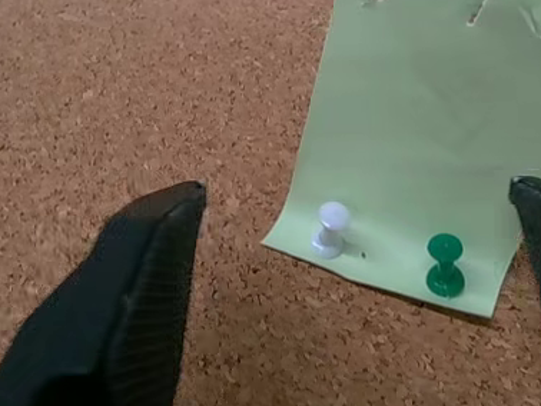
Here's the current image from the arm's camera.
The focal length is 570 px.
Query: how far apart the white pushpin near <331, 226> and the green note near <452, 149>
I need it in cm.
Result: The green note near <452, 149> lies at a distance from the white pushpin near <331, 226> of about 3.0 centimetres.
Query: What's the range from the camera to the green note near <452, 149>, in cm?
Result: From the viewpoint of this photo, the green note near <452, 149> is 11.2 centimetres away.
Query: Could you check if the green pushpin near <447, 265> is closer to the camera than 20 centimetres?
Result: Yes.
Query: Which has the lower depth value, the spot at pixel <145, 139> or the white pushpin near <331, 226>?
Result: Between the spot at pixel <145, 139> and the white pushpin near <331, 226>, the one closer to the camera is the white pushpin near <331, 226>.
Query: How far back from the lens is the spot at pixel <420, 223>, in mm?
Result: The estimated depth of the spot at pixel <420, 223> from the camera is 125 millimetres.
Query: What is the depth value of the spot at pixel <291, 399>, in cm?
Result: The spot at pixel <291, 399> has a depth from the camera of 10.6 centimetres.
